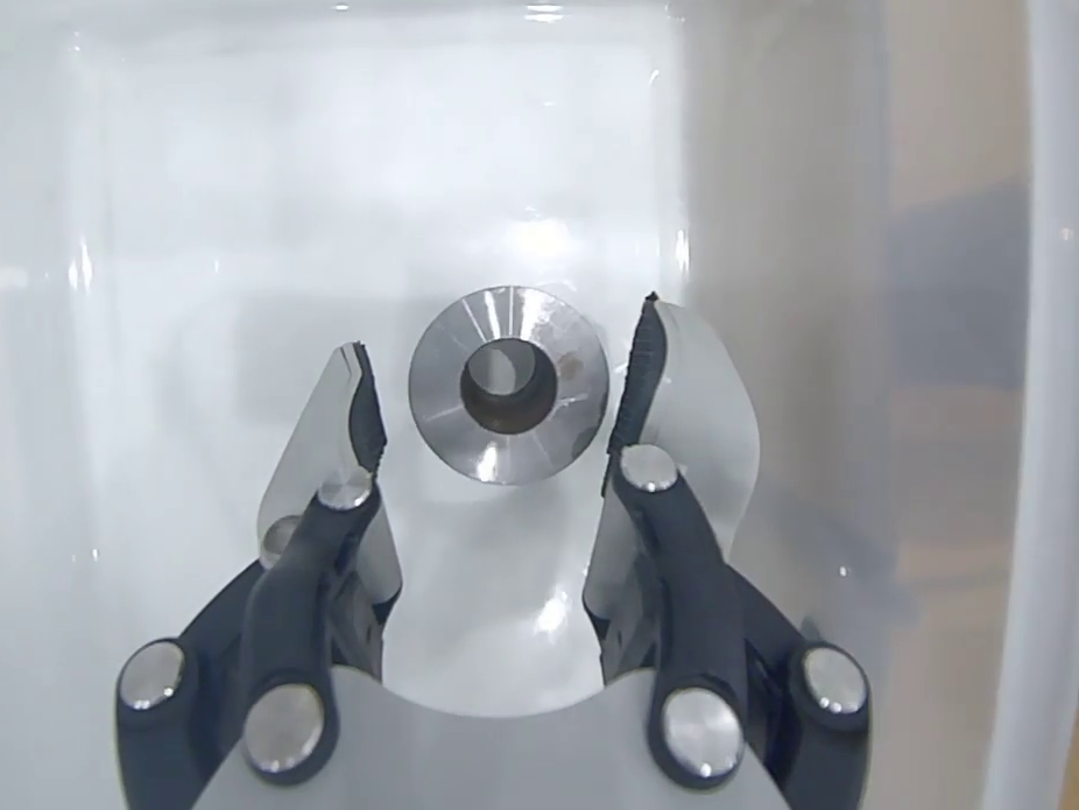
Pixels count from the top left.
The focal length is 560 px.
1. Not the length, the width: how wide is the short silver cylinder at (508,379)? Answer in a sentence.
My estimate is 3.8cm.
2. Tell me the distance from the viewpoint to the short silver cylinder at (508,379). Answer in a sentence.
It's 10.9cm away.
